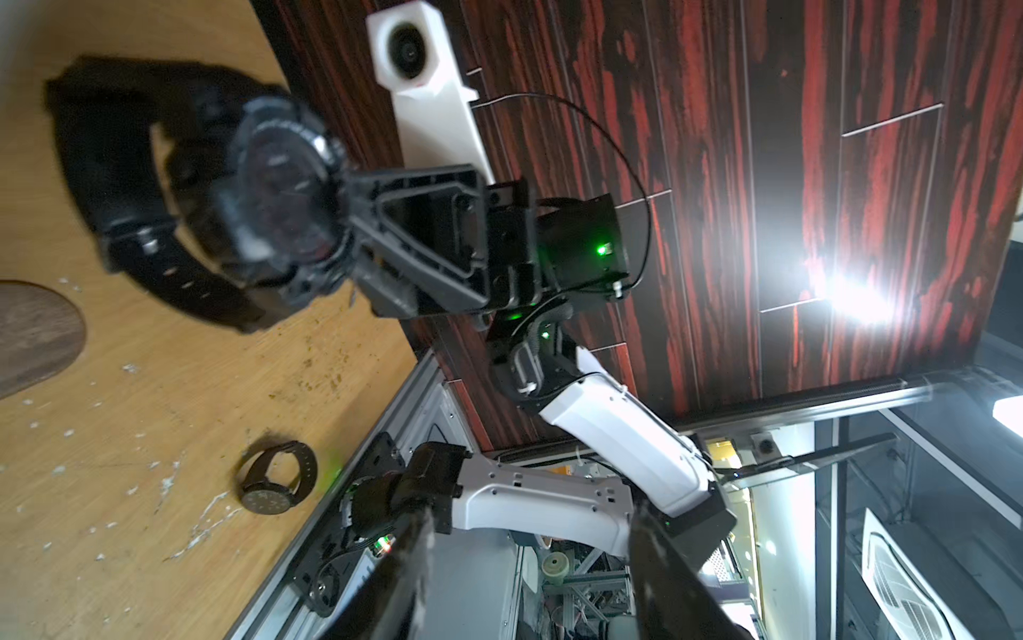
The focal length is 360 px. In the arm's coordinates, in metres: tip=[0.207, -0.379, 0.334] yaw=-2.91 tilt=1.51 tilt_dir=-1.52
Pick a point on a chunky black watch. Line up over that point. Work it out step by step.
Chunky black watch: at (283, 204)
Spot straight below the gripper: left of the picture
Offset right in the picture ≈ -0.082 m, after correcting for the viewing angle (in raw pixels, the point is right of the landing spot)
Offset up in the picture ≈ 0.044 m
Picture right, in the arm's axes = (cos(yaw), sin(yaw)) = (cos(-2.91), sin(-2.91)) = (-0.973, -0.230)
Picture up, in the arm's axes = (-sin(yaw), cos(yaw)) = (0.230, -0.973)
Move = offset right · picture right + offset up · picture up = -0.082 · (-0.973, -0.230) + 0.044 · (0.230, -0.973) = (0.090, -0.024) m
New position = tip + move = (0.207, -0.379) + (0.090, -0.024) = (0.297, -0.403) m
Distance to move = √(0.090² + (-0.024)²) = 0.093 m
Already lined up (within 0.02 m)? 0.093 ≥ 0.02, so no
